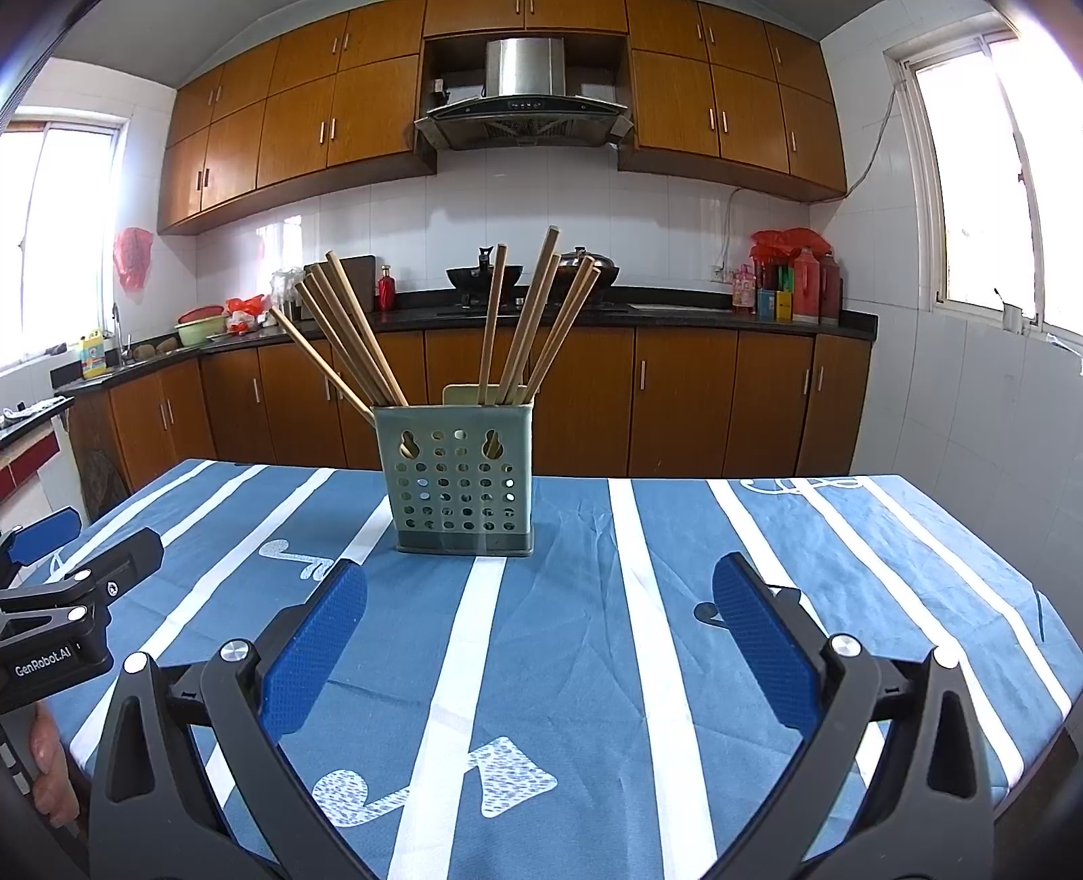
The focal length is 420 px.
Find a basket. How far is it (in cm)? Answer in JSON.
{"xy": [457, 462], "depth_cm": 34.1}
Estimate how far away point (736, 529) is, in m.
0.41
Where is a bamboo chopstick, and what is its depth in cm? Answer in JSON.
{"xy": [351, 395], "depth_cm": 32.8}
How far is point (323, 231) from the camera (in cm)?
179.6
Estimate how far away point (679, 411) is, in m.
1.55
